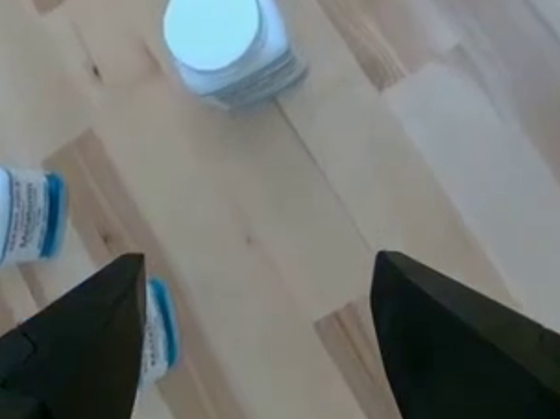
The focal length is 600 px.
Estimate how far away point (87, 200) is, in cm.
33.9
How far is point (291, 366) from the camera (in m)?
0.301
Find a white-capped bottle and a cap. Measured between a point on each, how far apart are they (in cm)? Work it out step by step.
White-capped bottle: pixel (241, 65), depth ~ 23.8 cm
Cap: pixel (211, 24), depth ~ 23.5 cm
Gap across the image ~ 1.9 cm
Depth gap = 23.8 - 23.5 = 0.3 cm
Distance = sqrt(gap across the image**2 + depth gap**2) = sqrt(1.9**2 + 0.3**2) = 1.9 cm
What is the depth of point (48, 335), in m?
0.072
